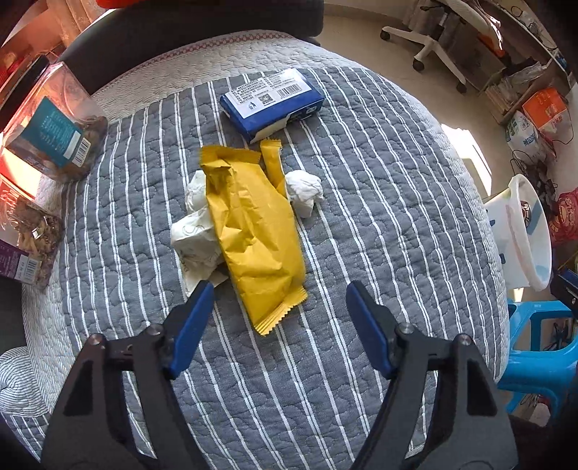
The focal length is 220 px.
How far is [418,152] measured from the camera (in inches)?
8.35

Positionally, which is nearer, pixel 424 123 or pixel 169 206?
pixel 169 206

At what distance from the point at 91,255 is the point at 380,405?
1.025 feet

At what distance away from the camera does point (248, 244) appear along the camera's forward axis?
13.6 centimetres

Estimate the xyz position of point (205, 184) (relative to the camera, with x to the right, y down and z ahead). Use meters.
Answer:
(-0.058, -0.033, 0.165)

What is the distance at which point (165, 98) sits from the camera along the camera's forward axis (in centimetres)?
21.5

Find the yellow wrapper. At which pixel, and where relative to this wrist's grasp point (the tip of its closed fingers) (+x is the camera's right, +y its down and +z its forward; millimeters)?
[255, 231], offset (-15, -32, 11)

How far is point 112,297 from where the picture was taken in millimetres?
156

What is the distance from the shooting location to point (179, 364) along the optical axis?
0.06m

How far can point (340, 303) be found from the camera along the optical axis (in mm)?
165

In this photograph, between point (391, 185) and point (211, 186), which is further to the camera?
point (391, 185)

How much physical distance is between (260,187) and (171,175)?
0.340 feet

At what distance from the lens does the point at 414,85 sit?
679mm

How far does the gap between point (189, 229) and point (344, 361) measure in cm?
15.3

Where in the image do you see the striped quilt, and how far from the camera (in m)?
(379,203), 0.193 m

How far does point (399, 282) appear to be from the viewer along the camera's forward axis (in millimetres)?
174

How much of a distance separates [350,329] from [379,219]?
9.9 cm

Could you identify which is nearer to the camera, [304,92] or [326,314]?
[326,314]

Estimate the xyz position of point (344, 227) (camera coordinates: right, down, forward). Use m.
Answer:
(0.056, 0.000, 0.184)
